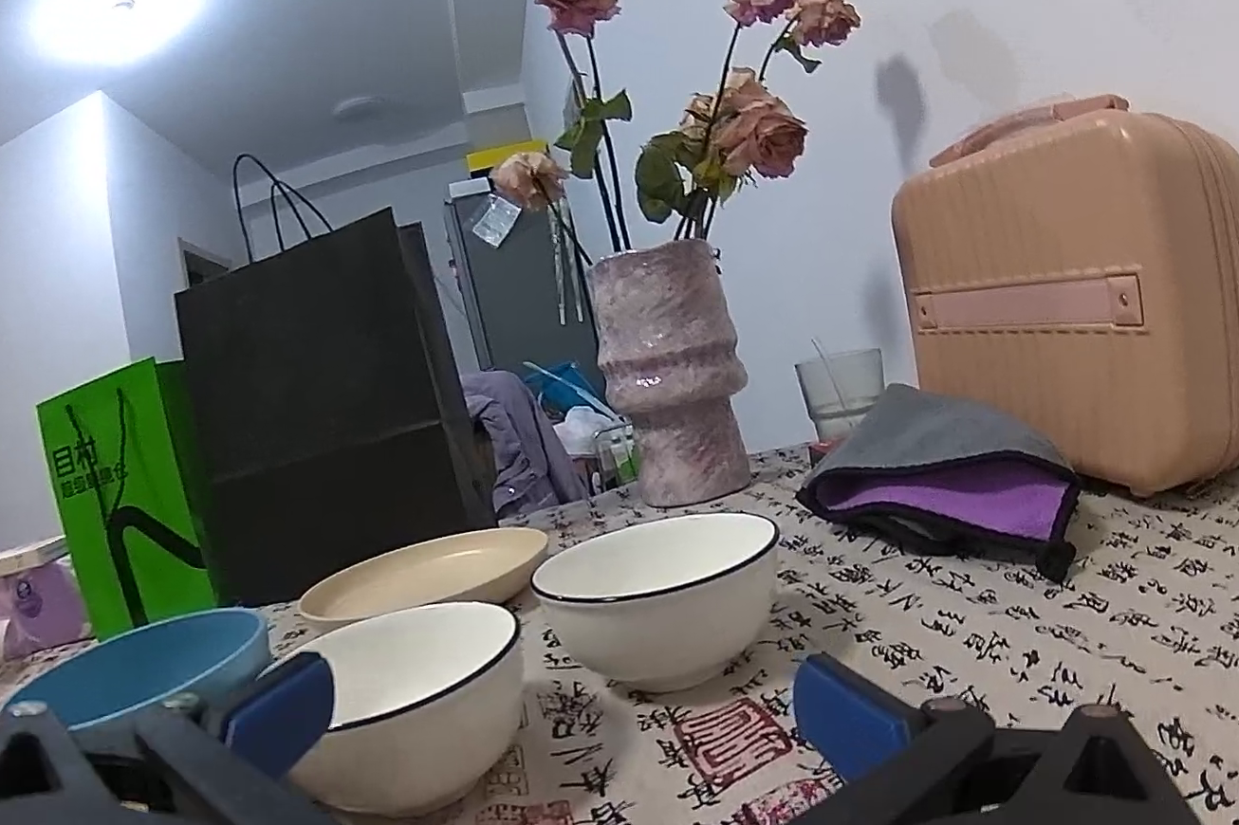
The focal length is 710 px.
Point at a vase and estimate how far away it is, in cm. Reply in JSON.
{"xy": [671, 367], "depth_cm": 64.3}
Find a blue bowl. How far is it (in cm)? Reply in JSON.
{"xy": [86, 701], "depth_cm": 31.5}
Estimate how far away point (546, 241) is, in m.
3.294
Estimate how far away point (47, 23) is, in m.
1.736
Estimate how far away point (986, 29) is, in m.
0.496
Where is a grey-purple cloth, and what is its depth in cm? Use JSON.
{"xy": [934, 473], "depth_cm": 38.6}
